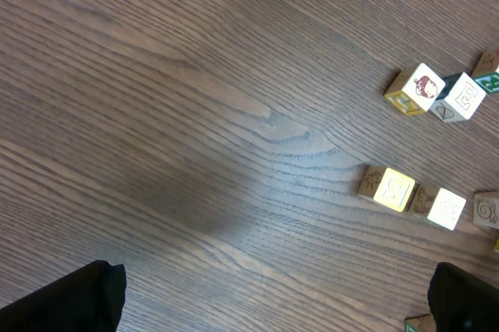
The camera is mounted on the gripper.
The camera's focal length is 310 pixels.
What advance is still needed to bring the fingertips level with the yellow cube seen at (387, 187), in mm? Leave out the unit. 158
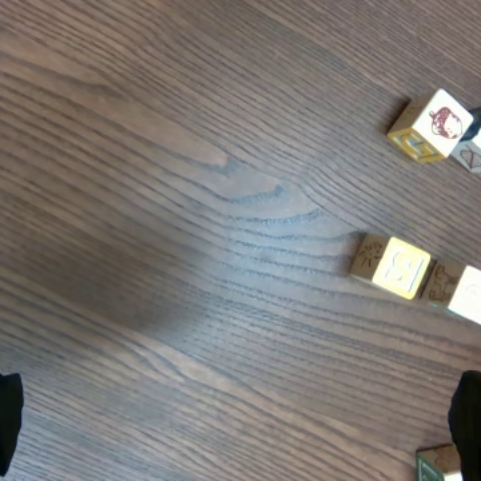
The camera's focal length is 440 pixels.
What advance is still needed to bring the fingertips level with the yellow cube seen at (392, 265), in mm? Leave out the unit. 158
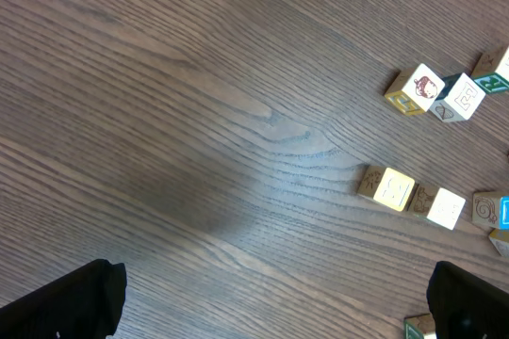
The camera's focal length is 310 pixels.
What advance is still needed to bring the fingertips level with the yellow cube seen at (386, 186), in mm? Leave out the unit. 158
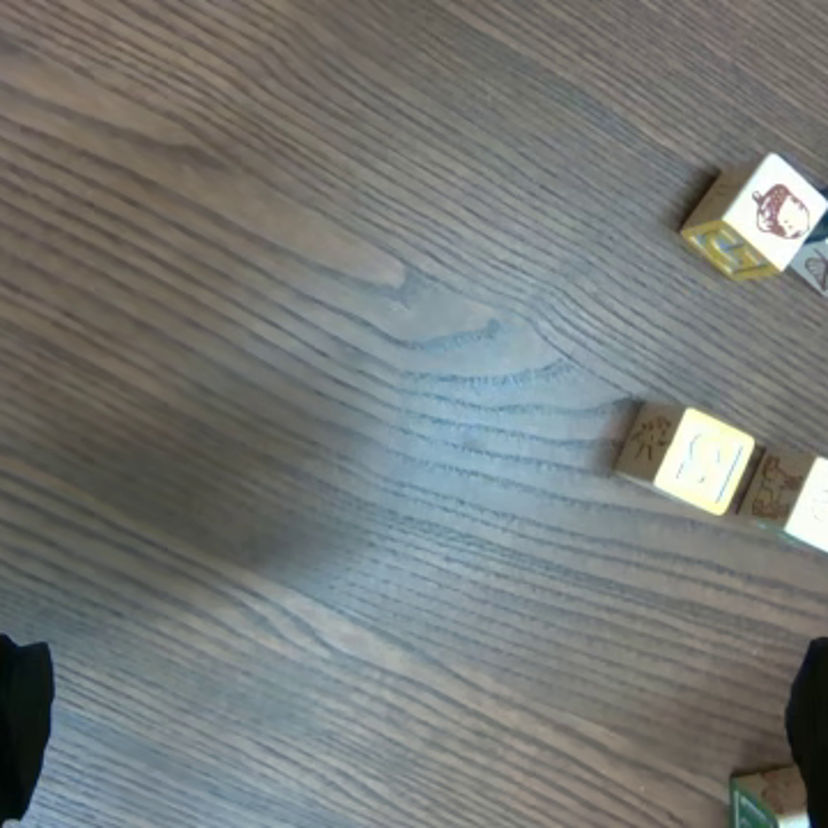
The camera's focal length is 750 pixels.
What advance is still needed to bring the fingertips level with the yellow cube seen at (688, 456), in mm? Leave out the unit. 158
